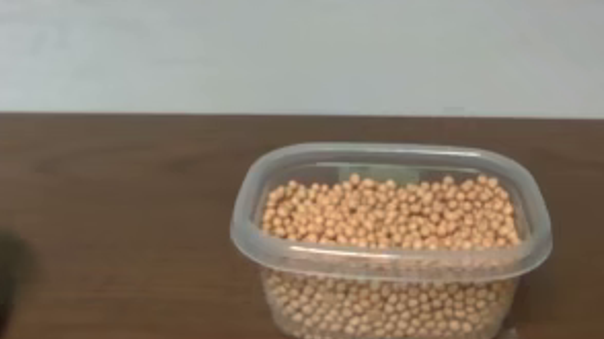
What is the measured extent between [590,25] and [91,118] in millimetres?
455

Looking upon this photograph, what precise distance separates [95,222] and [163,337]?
137mm

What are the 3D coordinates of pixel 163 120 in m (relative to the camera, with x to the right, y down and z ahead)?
(-0.126, -0.044, 0.626)

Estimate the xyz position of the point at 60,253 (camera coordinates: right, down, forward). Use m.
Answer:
(-0.155, 0.055, 0.438)

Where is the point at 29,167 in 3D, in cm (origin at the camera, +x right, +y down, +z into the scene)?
(-21.6, -0.1, 54.6)

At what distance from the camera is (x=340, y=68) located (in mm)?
604

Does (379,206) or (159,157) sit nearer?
(379,206)

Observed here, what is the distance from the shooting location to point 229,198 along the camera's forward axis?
19.49 inches

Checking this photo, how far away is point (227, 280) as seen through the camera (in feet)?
1.337

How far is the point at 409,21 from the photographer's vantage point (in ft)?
1.905

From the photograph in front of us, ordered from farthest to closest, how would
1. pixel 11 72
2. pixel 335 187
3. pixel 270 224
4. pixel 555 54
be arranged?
pixel 11 72
pixel 555 54
pixel 335 187
pixel 270 224

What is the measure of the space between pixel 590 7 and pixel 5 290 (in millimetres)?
499

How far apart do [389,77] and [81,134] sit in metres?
0.278

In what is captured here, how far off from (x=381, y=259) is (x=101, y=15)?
403 mm

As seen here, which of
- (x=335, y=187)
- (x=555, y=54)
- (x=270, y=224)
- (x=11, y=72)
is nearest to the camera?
(x=270, y=224)

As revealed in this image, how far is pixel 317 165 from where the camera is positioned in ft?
1.304

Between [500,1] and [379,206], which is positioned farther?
[500,1]

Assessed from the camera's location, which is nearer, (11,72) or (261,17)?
(261,17)

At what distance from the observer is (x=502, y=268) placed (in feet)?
0.976

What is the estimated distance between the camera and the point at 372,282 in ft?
1.019

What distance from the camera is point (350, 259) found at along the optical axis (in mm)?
302

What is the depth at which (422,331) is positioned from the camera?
330 millimetres

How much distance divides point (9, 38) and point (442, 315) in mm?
478
